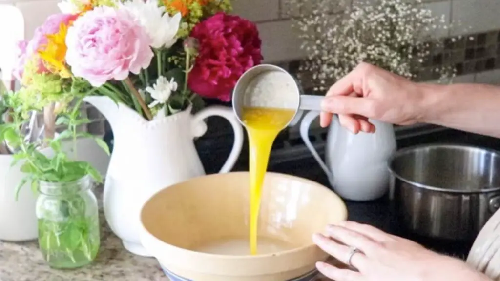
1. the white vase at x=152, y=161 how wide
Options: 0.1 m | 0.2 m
0.2 m
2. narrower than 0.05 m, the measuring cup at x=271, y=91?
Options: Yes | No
No
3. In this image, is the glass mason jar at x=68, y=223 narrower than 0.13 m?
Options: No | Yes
Yes
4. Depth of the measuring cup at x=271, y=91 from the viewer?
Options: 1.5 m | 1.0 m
1.5 m
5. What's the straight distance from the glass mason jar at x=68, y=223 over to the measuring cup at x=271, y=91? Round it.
0.3 m
